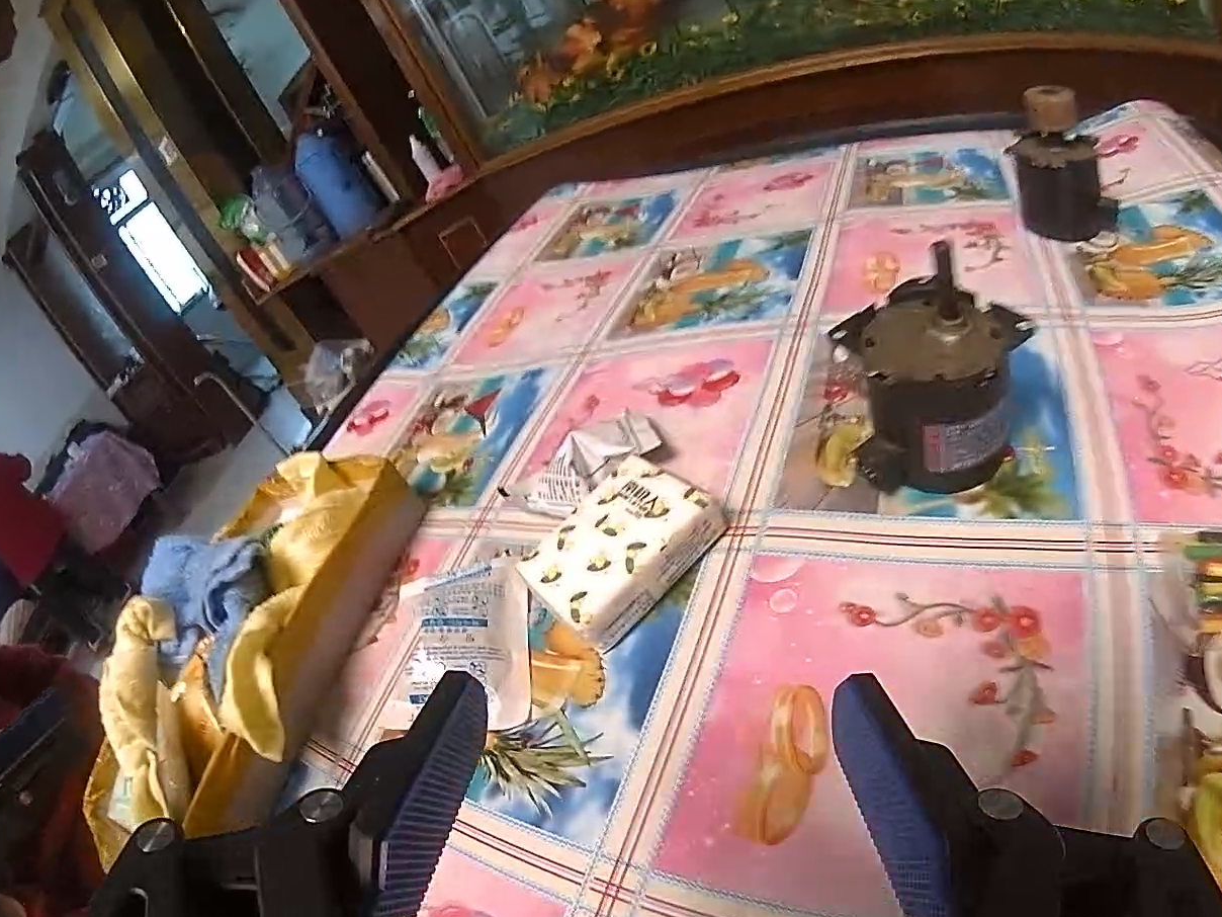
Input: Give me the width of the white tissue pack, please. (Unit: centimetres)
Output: 7.2 centimetres
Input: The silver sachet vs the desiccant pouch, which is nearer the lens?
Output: the desiccant pouch
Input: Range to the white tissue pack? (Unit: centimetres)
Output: 23.0 centimetres
